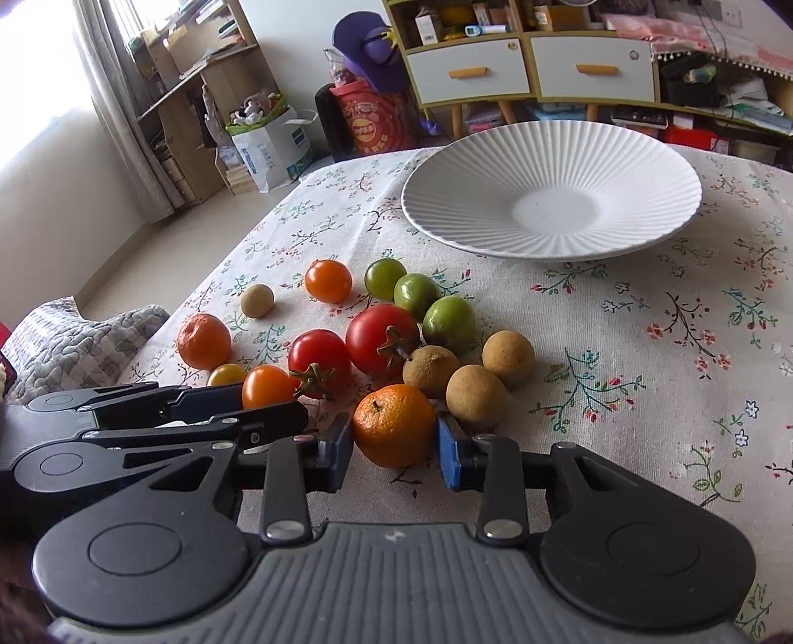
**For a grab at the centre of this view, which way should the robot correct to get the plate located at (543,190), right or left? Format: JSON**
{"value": "right"}

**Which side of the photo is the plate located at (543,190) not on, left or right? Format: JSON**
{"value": "left"}

